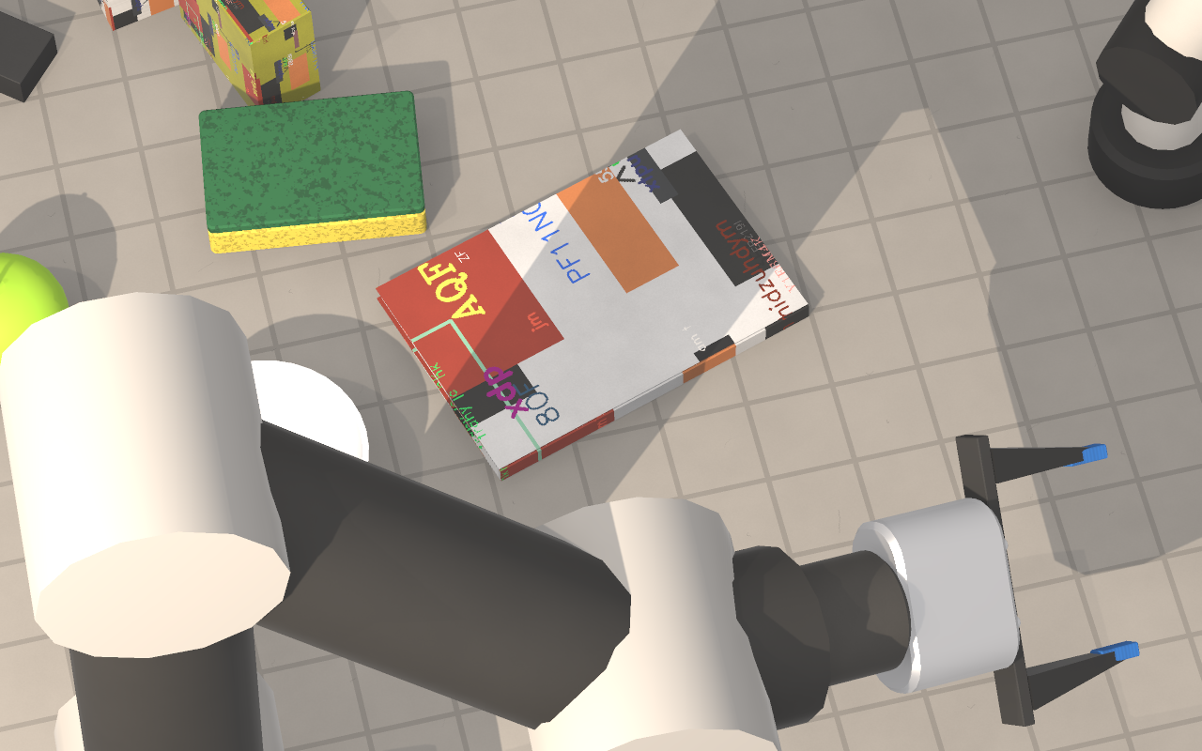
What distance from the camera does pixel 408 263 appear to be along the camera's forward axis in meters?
2.525

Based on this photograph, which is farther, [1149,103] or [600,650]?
[1149,103]

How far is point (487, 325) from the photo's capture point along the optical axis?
8.183 ft

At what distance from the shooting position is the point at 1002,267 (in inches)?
99.11

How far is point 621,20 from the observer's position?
2.595m

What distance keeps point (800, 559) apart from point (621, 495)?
0.093m

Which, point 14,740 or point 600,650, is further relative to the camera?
point 14,740

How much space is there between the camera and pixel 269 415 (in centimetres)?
246.8

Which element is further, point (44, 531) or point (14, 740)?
point (14, 740)

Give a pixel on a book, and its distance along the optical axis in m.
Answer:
(592,303), 2.499 m

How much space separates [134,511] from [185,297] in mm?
101

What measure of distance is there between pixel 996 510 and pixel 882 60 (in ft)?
1.518

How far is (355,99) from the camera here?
2.543m

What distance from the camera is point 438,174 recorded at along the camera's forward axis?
8.370 feet

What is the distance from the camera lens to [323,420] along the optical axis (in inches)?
96.84

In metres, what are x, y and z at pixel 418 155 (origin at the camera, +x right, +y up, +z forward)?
(-0.091, 0.110, 2.526)

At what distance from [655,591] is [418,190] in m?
0.497

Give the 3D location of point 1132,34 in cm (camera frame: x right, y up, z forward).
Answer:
(25.5, 16.4, 243.7)
